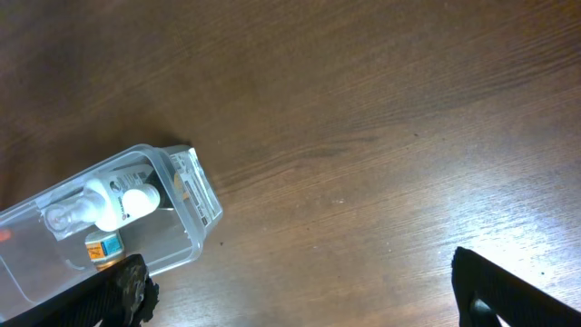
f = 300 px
Q1. Which way, and how far, should the hand shift sideways to be centered on the white bottle near <97, 207>?
A1. left: 196mm

Q2. The white cap near <142, 198> sideways from the fingers: how far?
A2. left: 143mm

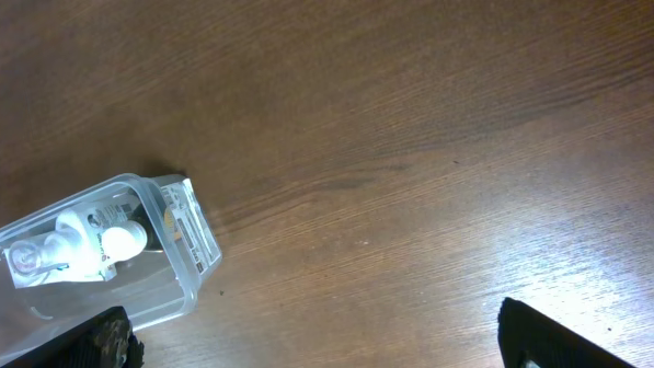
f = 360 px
Q3. Which way, and how far, should the hand shift sideways to be centered on the white cap near <124, 239>?
A3. left: 143mm

Q4. The white bottle near <95, 240> sideways from the fingers: how far?
A4. left: 183mm

